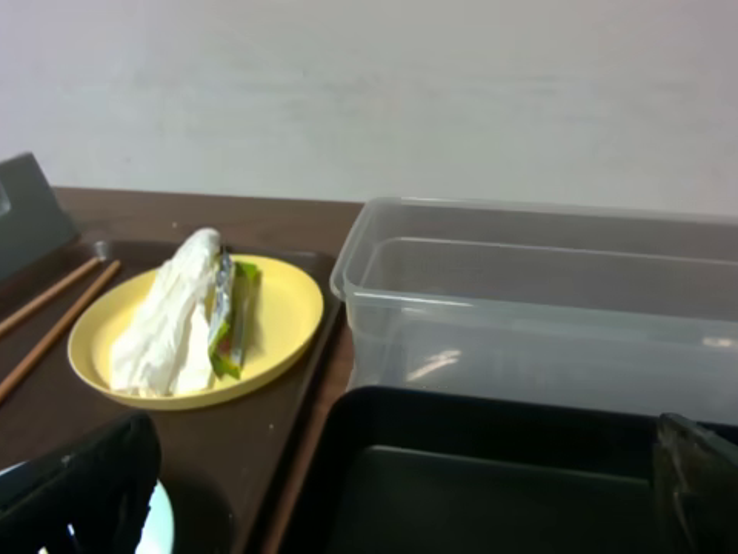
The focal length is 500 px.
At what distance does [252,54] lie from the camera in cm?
56.9

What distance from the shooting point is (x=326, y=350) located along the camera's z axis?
37.6 centimetres

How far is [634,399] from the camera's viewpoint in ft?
0.88

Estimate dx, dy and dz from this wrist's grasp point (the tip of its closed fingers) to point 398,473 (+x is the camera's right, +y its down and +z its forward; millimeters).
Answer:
(12, 77, 187)

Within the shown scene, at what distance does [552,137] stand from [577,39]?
0.10m

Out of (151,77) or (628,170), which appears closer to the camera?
(628,170)

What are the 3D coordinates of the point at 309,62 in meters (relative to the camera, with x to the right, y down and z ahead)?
(-0.065, -0.240, 0.559)

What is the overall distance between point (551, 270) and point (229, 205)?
41.4cm

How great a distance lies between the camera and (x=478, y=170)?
579 mm

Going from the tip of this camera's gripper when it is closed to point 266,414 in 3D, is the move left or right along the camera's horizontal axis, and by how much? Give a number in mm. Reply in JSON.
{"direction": "left", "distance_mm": 70}

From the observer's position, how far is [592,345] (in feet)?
0.85

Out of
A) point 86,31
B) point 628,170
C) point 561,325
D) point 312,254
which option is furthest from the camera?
point 86,31

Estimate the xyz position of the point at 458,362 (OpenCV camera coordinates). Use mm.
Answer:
(52, 49, 283)

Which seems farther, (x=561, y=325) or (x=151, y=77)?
(x=151, y=77)

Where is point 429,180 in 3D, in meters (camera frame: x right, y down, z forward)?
(0.074, -0.116, 0.598)

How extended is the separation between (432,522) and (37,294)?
39.8cm

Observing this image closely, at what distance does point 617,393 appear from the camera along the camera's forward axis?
0.882 feet

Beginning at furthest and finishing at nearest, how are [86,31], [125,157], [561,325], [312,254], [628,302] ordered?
1. [125,157]
2. [86,31]
3. [312,254]
4. [628,302]
5. [561,325]

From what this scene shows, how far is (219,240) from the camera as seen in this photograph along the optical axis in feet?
1.53

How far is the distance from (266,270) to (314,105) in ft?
0.78

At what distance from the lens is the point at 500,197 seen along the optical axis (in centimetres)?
59.0

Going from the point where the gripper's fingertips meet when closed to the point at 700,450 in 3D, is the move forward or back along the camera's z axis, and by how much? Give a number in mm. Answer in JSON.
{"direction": "back", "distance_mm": 20}

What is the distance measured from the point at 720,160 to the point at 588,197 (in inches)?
5.50

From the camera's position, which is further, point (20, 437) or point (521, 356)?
point (20, 437)

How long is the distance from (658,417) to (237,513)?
0.23 meters

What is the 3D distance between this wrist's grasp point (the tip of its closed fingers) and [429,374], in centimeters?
20.2

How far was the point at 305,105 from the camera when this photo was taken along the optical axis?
0.58 m
